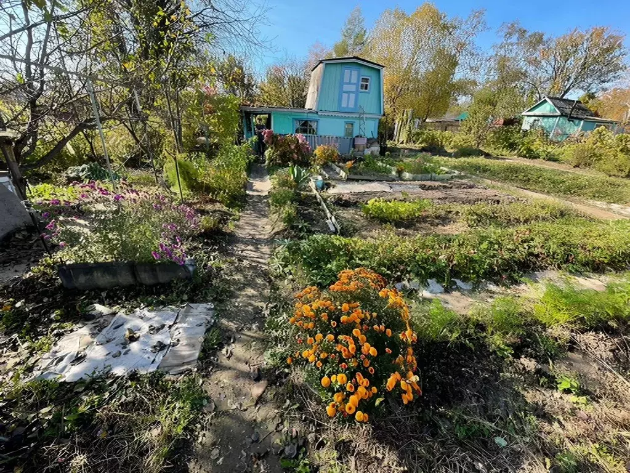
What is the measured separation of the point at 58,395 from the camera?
221 centimetres

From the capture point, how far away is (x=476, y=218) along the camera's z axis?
616cm

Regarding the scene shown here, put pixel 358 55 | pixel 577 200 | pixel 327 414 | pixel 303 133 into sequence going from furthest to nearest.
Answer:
pixel 358 55, pixel 303 133, pixel 577 200, pixel 327 414

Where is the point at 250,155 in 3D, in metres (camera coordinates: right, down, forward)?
(-2.78, -3.52, 11.48)

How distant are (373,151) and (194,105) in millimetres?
9593

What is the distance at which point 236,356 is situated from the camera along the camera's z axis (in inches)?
107

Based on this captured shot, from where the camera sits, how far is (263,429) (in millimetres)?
2078

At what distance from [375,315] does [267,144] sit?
11.0 metres

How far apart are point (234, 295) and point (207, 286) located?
429mm

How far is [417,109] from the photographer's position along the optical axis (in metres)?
21.0

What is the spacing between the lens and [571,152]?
1505 cm

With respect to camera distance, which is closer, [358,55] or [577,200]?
[577,200]

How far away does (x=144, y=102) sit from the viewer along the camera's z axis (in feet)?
20.5

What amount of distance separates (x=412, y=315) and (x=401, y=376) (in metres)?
1.13

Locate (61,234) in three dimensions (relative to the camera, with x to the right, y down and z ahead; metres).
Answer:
(-3.22, -0.02, 3.36)

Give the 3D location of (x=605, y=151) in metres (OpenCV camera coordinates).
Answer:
(13.87, -4.07, 12.59)

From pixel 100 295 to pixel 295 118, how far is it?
519 inches

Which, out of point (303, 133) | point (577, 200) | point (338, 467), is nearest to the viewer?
point (338, 467)

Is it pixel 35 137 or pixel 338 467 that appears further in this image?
pixel 35 137

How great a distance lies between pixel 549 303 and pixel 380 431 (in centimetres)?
265

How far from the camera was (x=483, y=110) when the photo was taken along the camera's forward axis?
17.9m

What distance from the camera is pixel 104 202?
4820 millimetres

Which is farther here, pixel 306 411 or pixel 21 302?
pixel 21 302
